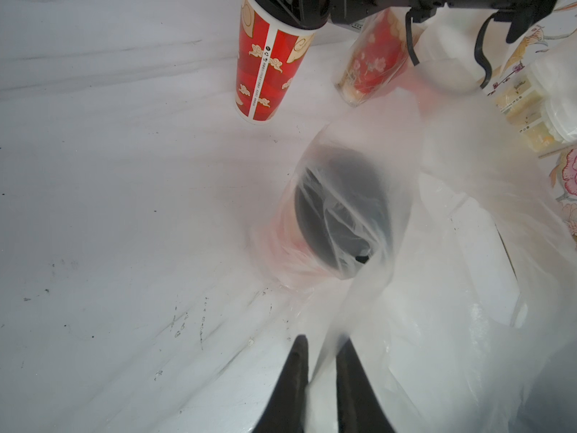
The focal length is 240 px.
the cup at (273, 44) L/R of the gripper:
left
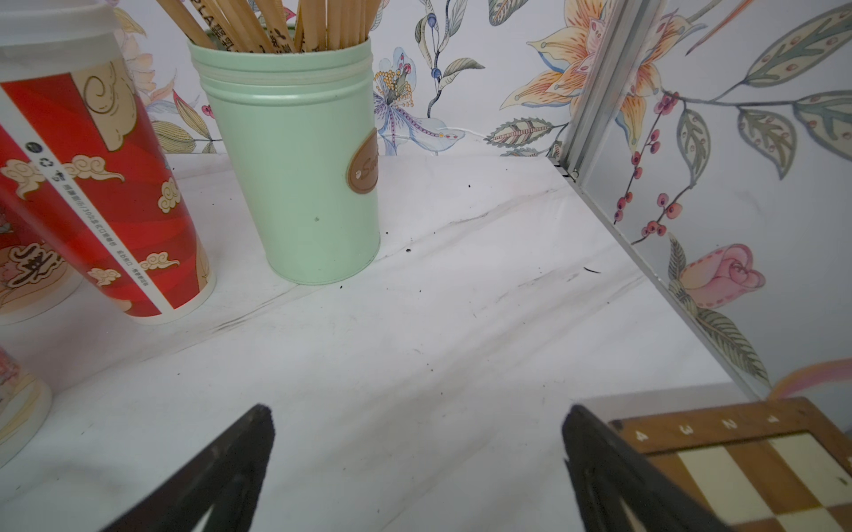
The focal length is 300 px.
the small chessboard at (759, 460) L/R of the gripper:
right
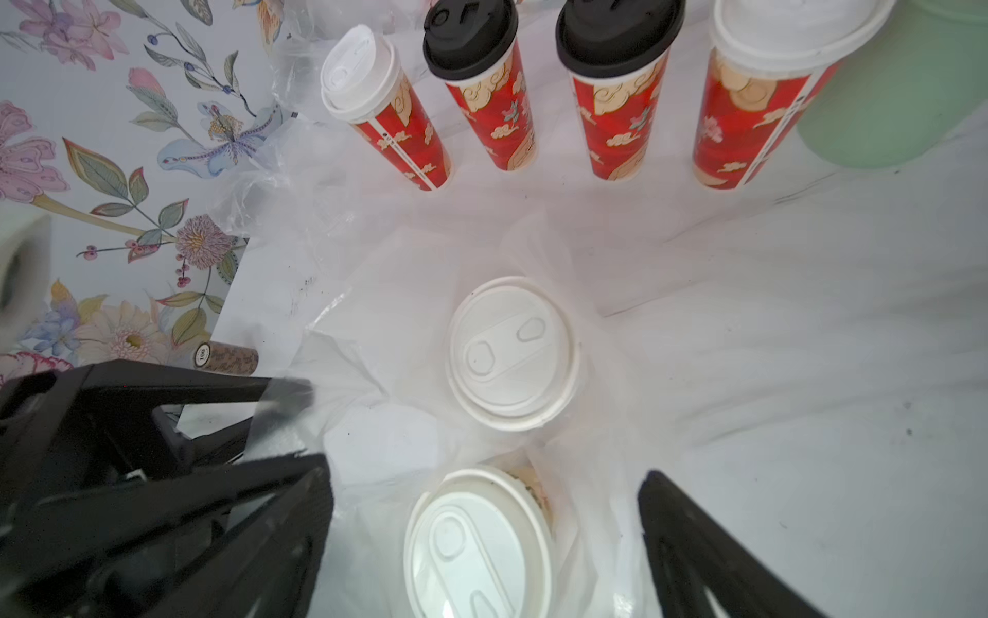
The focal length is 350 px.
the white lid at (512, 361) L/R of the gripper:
right
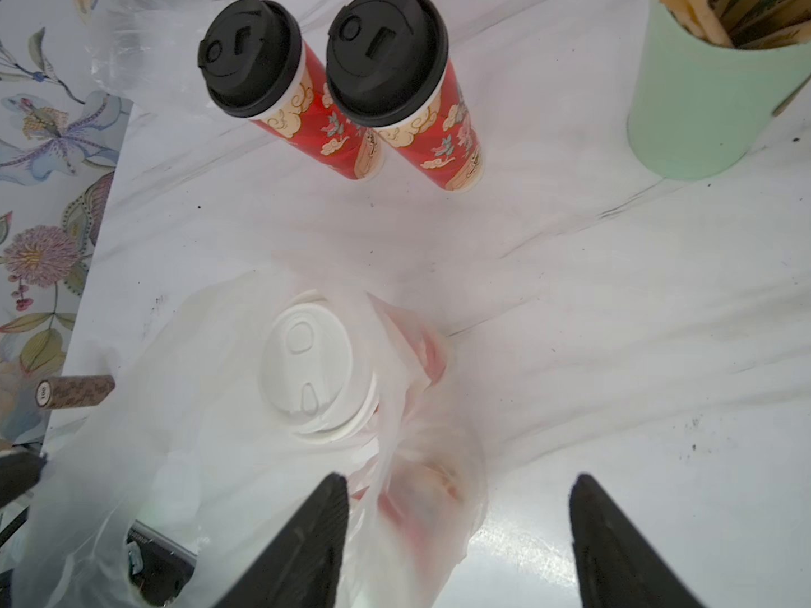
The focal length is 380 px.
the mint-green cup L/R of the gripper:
right
